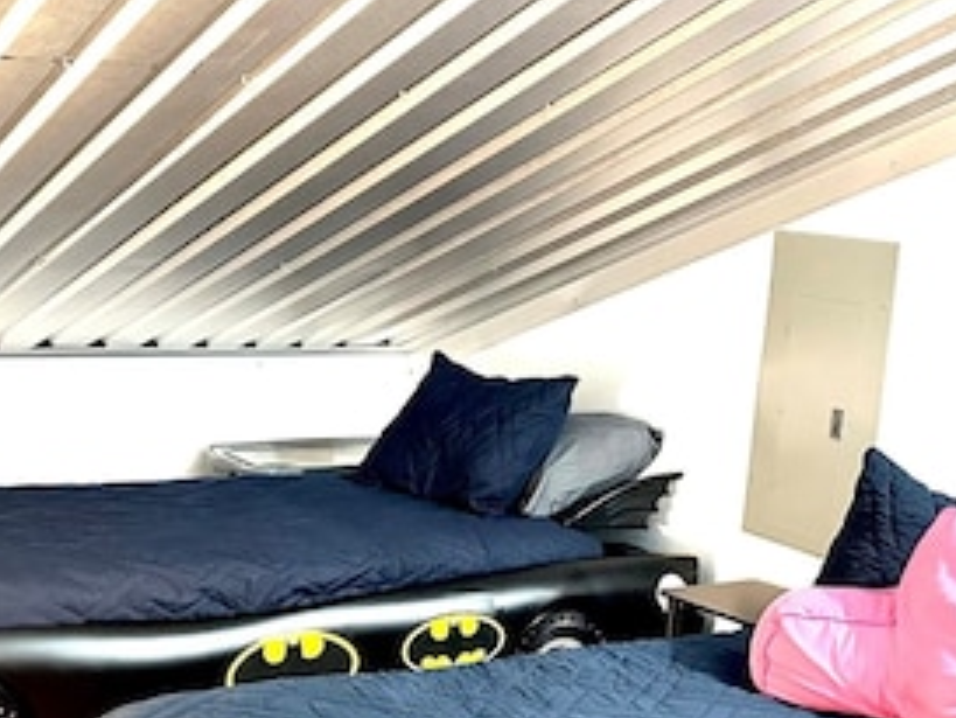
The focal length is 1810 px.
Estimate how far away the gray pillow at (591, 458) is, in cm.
455.5
